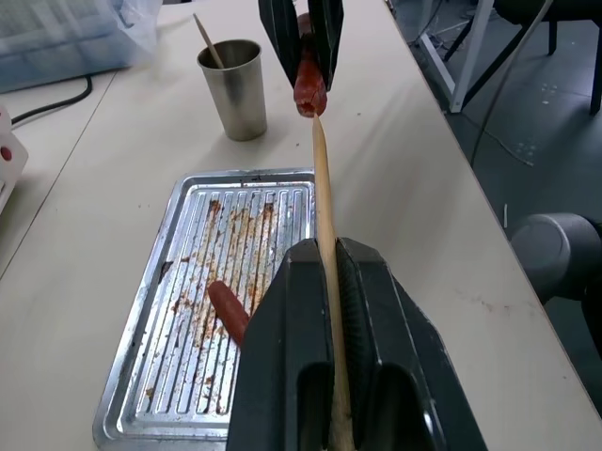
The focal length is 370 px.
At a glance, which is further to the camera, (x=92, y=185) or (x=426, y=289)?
(x=92, y=185)

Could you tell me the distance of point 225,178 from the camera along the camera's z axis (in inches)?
13.39

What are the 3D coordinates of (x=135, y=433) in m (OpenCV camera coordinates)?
(-0.092, 0.117, 0.206)

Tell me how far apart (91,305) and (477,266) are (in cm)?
28.4

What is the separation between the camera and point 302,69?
0.180 metres

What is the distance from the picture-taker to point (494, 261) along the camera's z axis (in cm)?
26.5

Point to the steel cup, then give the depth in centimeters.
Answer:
(233, 88), 34.3 centimeters

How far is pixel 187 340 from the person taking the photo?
9.60 inches

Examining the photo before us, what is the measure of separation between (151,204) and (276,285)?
0.301m

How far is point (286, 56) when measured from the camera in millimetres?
183

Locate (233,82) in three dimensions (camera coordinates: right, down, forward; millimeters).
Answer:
(-60, -132, 337)

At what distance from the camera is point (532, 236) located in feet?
1.370

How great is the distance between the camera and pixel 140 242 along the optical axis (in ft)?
1.020

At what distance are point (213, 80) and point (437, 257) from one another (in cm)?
25.0

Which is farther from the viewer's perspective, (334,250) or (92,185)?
(92,185)

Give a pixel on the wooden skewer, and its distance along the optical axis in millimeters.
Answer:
(323, 188), 120 millimeters

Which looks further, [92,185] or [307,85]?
[92,185]

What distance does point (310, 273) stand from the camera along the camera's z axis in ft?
0.241

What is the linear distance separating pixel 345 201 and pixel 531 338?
0.548ft
